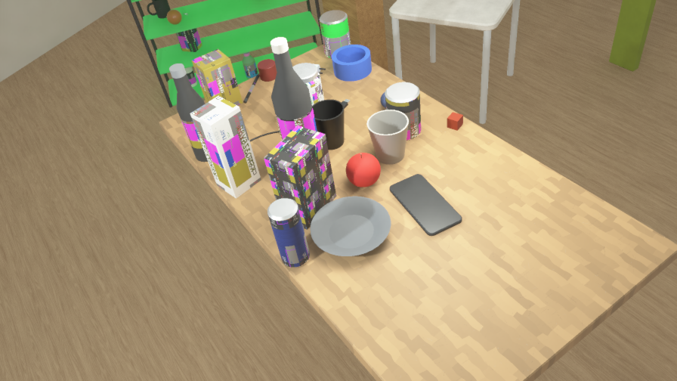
(1) What distance is the point at (576, 95) from the camera at? Tell me briefly.
Solution: It's about 8.1 feet away.
(2) Range to the box at (227, 146)? Tell me briefly.
Solution: It's roughly 3.7 feet from the lens.
(3) What's the distance from my viewpoint to the can at (406, 104)? Tell me briefly.
Solution: Looks like 3.9 feet.
(4) What depth would a depth sensor at the camera report for the point at (152, 20)? Tell me briefly.
Solution: Roughly 8.9 feet from the viewpoint.
(5) Identify whichever of the point at (294, 277) and the point at (400, 15) lies farther from the camera. Tell me briefly.
Solution: It's the point at (400, 15).
(6) Between the box at (227, 146) and the block at (455, 121), what's the distance? Tell me briefly.
Solution: The distance is about 1.6 feet.
(7) Quick one: the block at (455, 121) or the point at (445, 261), which is farther out from the camera? Tell me briefly.
Solution: The block at (455, 121) is the more distant one.
